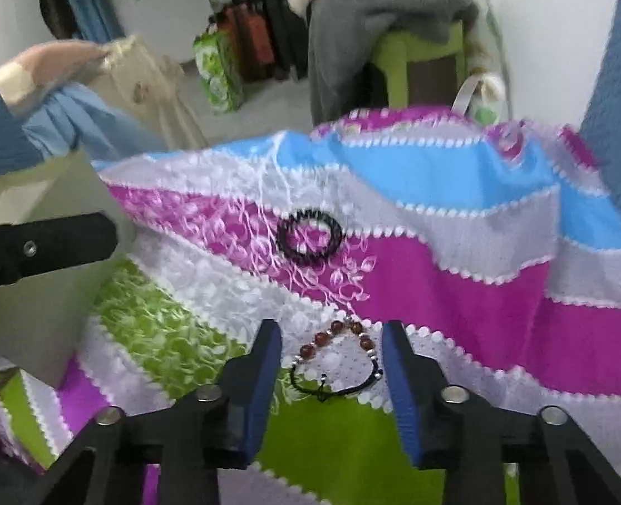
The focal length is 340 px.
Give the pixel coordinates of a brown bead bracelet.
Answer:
[315,347]

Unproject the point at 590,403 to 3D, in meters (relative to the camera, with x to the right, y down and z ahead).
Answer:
(0.156, 0.088, 0.130)

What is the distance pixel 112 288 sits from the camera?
26.3 centimetres

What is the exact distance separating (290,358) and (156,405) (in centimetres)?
9.6

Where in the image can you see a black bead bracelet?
[281,240]

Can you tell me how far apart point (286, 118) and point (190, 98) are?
2.267ft

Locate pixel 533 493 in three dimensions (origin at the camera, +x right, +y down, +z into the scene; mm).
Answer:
(50, 56, 51)

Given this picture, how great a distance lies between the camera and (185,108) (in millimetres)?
832

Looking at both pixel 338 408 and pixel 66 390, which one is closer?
pixel 338 408

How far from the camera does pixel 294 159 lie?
32.2 cm

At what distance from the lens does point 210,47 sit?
1.16m

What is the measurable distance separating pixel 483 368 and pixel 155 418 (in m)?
0.17

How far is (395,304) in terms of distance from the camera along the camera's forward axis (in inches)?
8.12

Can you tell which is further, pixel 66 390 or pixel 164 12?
pixel 164 12

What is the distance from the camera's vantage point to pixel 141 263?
0.922 feet

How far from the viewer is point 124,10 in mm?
1673

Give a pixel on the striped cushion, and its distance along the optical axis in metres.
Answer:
[469,293], 0.206 metres

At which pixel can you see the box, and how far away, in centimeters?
[52, 304], 21.3 centimeters

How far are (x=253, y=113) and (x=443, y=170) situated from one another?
1246 millimetres

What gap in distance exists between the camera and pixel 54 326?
0.21 m

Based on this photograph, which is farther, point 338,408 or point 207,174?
point 207,174
